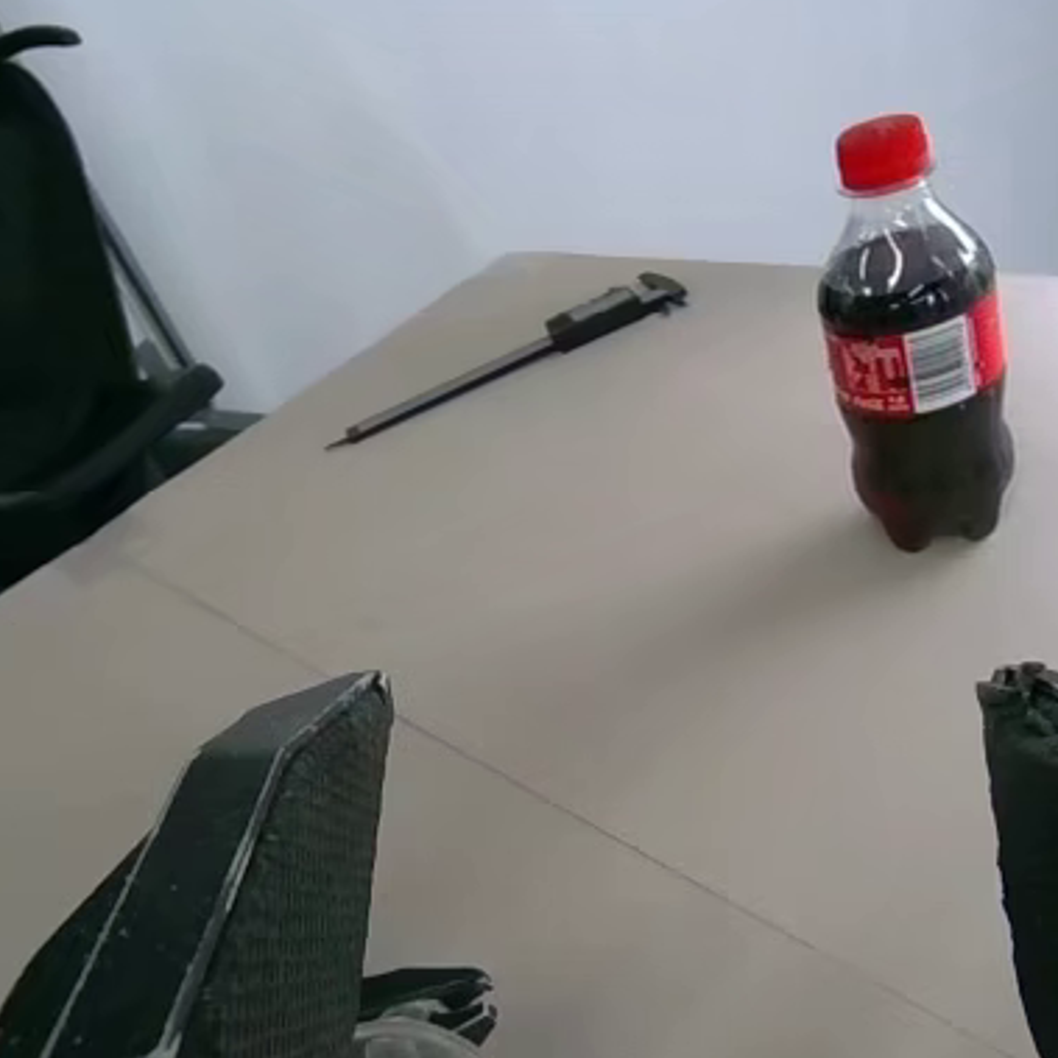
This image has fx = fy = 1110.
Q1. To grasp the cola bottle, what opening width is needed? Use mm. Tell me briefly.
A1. Best guess: 56 mm.

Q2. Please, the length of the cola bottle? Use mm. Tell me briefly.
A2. 143 mm, roughly.

